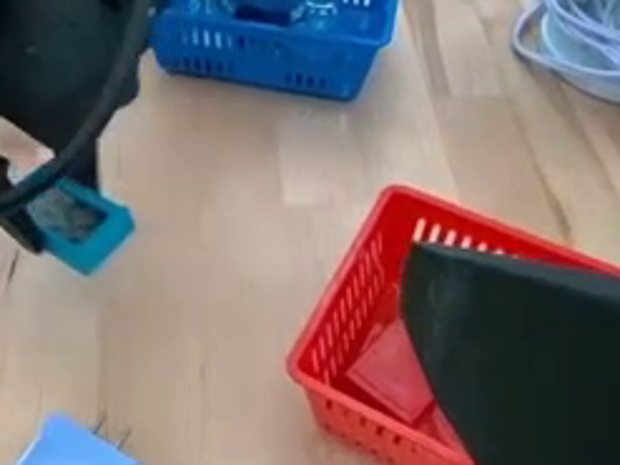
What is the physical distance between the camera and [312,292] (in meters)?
0.423

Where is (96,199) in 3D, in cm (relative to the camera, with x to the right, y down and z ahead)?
(-9.7, -1.4, 36.3)

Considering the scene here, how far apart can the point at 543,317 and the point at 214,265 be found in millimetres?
350

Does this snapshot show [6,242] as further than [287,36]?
No

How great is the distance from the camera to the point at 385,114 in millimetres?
506

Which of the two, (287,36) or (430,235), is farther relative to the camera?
(287,36)

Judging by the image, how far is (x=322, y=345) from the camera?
1.175 feet

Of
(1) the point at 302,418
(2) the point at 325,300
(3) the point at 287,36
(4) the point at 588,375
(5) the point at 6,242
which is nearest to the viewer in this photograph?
(4) the point at 588,375

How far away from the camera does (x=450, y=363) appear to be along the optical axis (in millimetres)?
104

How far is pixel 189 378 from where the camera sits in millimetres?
388

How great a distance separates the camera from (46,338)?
392 millimetres

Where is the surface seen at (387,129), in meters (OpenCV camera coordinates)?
(0.044, -0.061, 0.499)

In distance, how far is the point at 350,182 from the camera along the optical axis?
0.470 m

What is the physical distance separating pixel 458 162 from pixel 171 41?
0.592ft

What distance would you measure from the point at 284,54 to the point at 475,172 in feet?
0.411

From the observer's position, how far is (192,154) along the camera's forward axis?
47.3 cm

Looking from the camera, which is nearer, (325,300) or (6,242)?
(325,300)

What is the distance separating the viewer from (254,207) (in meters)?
0.453

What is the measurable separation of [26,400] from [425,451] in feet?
0.579

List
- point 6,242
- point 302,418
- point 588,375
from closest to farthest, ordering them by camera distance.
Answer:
point 588,375 → point 302,418 → point 6,242

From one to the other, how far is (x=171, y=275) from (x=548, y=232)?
0.645ft

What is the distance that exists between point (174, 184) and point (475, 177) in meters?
0.167

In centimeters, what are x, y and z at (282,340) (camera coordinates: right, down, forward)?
(-1.5, 5.1, 40.6)
